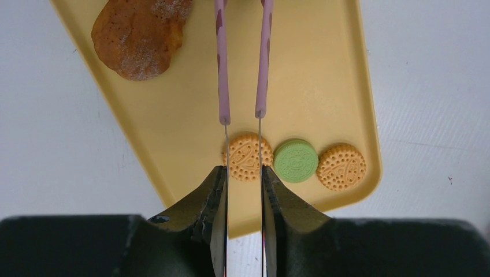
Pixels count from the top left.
how far is the green macaron from the camera along each axis (x right, y down, z forward)? give three numbers in inches. (1.8, 0.6, 9.7)
